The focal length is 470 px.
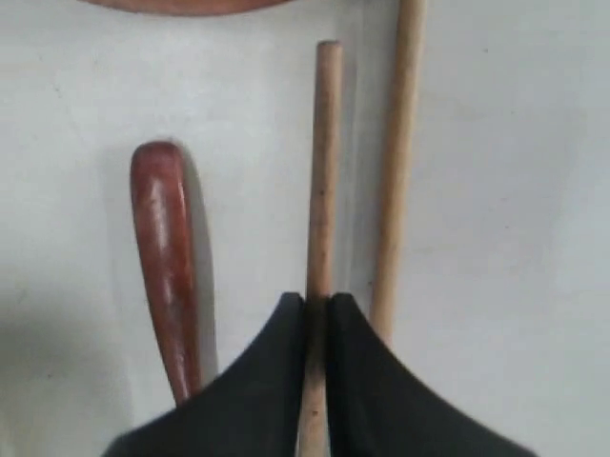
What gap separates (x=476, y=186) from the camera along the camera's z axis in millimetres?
135

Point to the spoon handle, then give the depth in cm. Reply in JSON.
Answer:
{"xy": [167, 258], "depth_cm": 12.8}

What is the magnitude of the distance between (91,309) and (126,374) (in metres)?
0.025

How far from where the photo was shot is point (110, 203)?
0.136 m

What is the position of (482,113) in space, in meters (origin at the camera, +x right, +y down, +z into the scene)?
(0.049, -0.026, 0.130)

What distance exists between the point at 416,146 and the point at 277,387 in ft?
0.269

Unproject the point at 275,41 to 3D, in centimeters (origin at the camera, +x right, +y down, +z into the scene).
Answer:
(-0.7, -4.4, 12.4)

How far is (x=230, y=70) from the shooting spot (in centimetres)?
12.6

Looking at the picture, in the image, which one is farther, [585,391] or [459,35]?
[585,391]

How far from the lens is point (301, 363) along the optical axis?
0.301 feet

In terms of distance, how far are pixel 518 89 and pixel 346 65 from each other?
4.7cm

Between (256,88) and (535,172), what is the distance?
0.082m

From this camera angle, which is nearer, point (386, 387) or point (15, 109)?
point (386, 387)

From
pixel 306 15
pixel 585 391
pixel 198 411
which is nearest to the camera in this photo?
pixel 198 411

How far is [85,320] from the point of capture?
0.479 ft

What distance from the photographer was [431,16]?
0.123 meters

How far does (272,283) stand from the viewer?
14.3cm

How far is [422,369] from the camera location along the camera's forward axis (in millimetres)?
152
